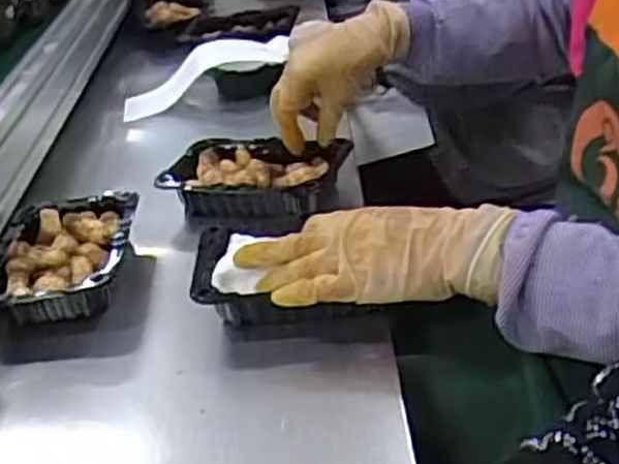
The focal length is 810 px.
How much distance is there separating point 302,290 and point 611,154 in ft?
0.83

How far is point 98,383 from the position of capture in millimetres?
613

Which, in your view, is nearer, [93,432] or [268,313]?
[93,432]

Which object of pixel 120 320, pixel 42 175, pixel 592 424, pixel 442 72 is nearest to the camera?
pixel 592 424

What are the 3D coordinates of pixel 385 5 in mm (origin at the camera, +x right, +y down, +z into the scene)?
(74, -220, 814)

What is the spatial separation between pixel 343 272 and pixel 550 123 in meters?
0.59

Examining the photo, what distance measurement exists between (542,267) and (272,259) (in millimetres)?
207

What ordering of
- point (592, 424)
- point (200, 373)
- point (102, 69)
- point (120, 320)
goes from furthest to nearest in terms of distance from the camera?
1. point (102, 69)
2. point (120, 320)
3. point (200, 373)
4. point (592, 424)

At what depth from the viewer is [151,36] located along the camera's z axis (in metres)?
1.46

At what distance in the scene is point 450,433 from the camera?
61.9cm

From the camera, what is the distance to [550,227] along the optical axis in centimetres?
55.2

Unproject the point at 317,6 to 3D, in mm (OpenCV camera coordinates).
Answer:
(15, -486, 1795)

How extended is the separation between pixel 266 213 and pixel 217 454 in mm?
323

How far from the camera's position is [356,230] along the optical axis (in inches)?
24.56

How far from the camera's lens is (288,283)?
2.027ft

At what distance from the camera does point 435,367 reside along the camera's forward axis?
0.65 m

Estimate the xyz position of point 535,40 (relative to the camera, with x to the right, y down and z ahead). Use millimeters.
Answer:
(231, -194, 859)

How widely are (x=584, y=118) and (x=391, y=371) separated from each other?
0.25m

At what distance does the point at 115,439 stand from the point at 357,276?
8.29 inches

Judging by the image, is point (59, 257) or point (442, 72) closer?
point (59, 257)

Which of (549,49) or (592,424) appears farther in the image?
(549,49)

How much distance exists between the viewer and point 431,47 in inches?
32.42

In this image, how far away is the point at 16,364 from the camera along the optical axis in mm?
636
